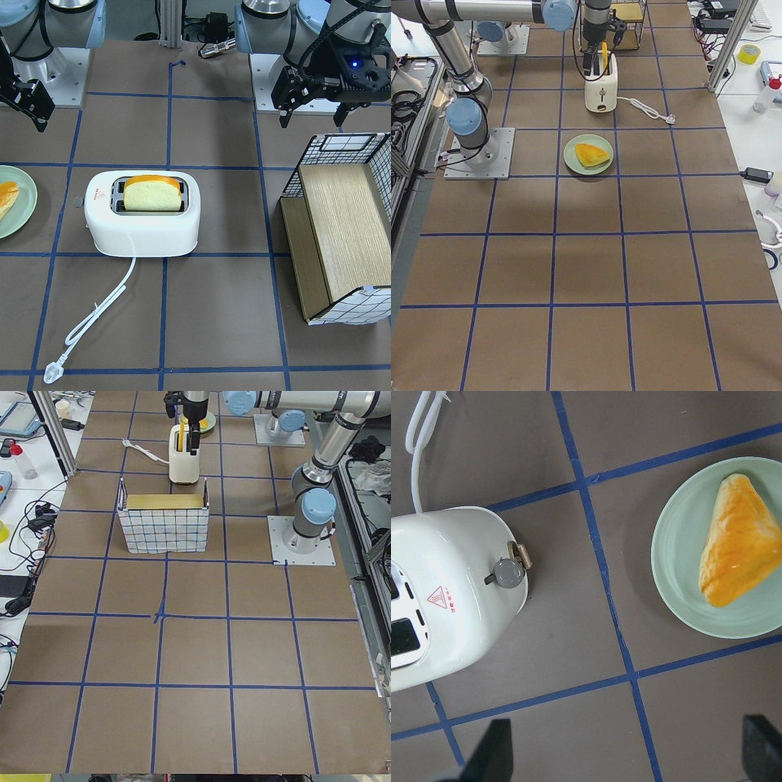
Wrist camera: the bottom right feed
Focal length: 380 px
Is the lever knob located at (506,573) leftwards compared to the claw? Yes.
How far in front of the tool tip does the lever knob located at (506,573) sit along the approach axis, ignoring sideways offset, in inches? Looks like 5.7 inches.
